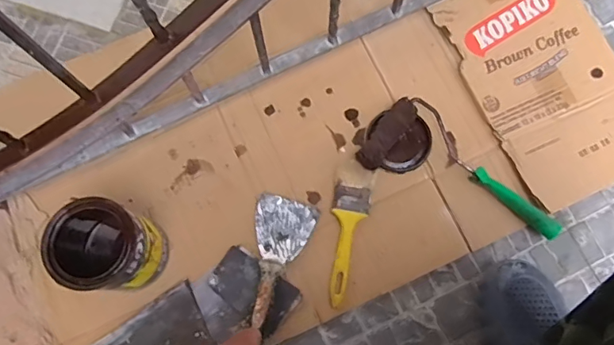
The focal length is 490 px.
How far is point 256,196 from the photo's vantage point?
0.712 metres

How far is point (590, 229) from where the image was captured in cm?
70.2

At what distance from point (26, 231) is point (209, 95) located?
0.326 meters

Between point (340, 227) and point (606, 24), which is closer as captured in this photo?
point (340, 227)

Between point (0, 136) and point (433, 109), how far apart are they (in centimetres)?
55.3

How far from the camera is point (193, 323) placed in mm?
664

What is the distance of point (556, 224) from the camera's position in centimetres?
67.9

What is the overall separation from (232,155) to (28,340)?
1.240 feet

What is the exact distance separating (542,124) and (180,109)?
525mm

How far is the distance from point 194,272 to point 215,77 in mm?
299

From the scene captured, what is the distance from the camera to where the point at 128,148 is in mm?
741

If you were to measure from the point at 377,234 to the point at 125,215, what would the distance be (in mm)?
332

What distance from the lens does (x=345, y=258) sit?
26.80 inches

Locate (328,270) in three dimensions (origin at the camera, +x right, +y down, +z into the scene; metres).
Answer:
(0.030, 0.135, 0.677)

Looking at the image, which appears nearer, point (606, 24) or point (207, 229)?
point (207, 229)

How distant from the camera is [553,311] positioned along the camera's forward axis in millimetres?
618

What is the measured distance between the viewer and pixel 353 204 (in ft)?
2.252

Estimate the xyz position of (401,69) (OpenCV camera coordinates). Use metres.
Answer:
(0.146, -0.160, 0.761)

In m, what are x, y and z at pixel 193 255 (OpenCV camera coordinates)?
(-0.160, 0.118, 0.695)

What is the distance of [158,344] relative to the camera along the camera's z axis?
661mm

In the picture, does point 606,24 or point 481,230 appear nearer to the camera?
point 481,230
